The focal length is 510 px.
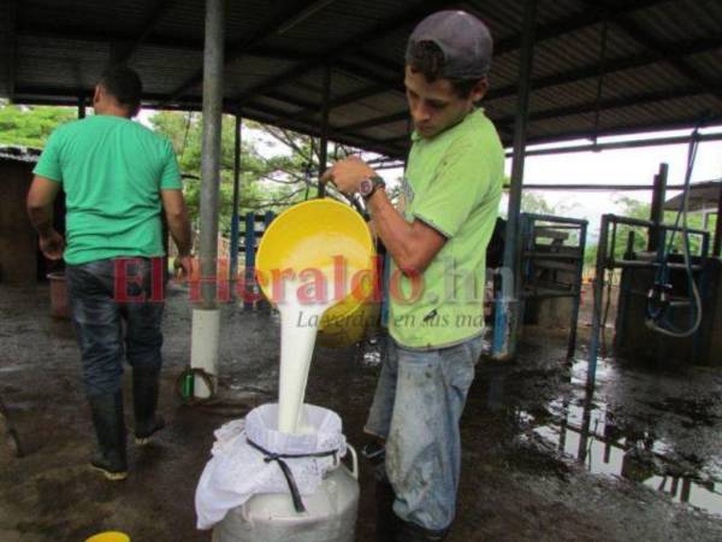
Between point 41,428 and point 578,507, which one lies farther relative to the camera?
point 41,428

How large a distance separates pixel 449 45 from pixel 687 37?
16.9 ft

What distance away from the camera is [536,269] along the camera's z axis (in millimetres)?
5414

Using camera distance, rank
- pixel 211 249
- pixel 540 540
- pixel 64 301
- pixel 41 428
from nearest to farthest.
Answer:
pixel 540 540 < pixel 41 428 < pixel 211 249 < pixel 64 301

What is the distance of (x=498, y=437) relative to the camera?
3.07 m

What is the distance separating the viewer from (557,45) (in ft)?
18.4

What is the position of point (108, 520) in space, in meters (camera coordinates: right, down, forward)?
(-0.98, 0.97, 1.99)

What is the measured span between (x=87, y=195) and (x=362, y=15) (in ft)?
14.8

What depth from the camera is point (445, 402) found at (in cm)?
139

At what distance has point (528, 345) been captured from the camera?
587 cm

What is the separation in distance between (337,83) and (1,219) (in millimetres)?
6060

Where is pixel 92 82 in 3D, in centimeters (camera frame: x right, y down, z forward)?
(-441, -309, 841)

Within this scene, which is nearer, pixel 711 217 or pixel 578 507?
pixel 578 507

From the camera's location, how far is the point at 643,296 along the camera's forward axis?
225 inches

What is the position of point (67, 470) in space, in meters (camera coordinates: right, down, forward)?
(-1.33, 0.90, 2.33)

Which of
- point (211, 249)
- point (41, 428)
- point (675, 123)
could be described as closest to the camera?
point (41, 428)

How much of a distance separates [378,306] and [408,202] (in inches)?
178

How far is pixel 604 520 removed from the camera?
2223 millimetres

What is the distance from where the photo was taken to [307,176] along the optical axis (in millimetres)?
9125

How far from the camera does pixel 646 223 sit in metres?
4.78

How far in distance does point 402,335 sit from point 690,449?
2689mm

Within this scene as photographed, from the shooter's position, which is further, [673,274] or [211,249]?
[673,274]

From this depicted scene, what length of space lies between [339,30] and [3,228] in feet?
21.5
